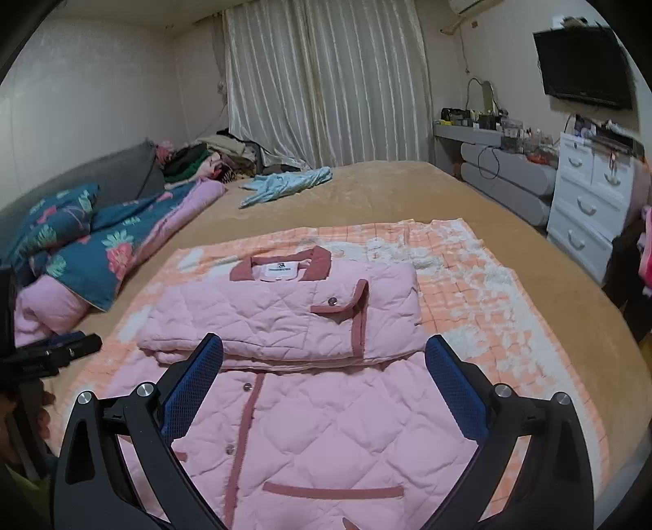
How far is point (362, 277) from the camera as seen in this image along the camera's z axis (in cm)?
44.5

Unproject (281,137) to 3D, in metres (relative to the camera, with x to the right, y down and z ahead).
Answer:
(-0.472, -1.443, 2.482)

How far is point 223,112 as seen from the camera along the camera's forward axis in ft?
7.672

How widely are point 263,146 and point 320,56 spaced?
1.243 metres

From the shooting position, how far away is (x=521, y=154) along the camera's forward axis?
1289 millimetres

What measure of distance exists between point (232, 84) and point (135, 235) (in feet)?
7.675

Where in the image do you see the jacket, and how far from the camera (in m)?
[326,428], 0.248 m

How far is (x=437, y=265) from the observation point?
513 millimetres

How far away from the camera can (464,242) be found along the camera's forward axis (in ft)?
1.881

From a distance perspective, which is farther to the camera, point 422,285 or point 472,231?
point 472,231

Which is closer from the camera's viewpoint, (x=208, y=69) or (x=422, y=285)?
(x=422, y=285)

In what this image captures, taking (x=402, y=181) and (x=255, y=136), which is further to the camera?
(x=255, y=136)

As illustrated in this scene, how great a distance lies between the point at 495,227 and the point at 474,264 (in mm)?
255

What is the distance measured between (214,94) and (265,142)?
3.112ft

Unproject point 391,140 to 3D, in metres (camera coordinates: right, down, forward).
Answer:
(0.745, -1.418, 2.461)

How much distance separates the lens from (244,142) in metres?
2.345

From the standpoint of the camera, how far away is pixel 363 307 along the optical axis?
385 millimetres

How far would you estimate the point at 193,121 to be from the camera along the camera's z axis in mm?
2383
